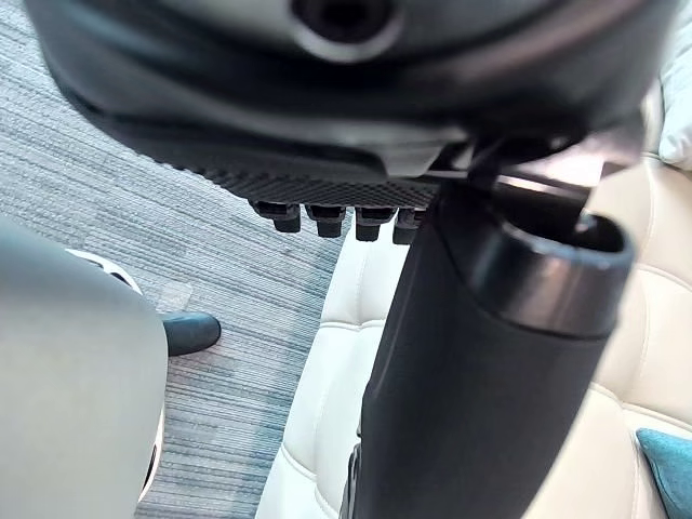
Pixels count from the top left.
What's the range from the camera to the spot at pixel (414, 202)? Roughly 2.9 inches
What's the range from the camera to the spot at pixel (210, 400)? Roughly 22.7 inches
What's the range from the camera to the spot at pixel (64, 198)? Roughly 19.9 inches
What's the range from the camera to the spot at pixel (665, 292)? Roughly 17.4 inches
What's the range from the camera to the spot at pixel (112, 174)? Roughly 20.9 inches
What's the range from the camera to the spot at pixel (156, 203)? Roughly 21.8 inches
